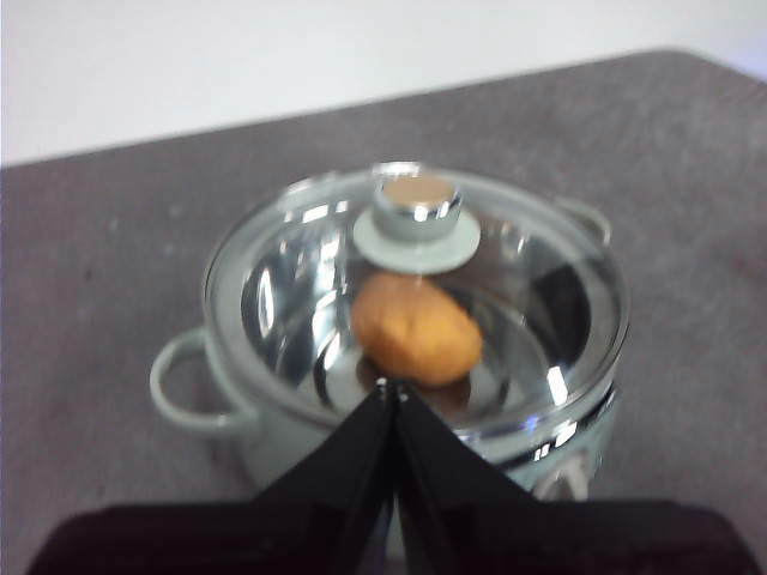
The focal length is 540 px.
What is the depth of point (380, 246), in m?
0.29
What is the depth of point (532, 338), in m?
0.39
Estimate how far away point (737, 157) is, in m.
0.69
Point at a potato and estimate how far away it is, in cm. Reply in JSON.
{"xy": [416, 327], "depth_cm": 34.0}
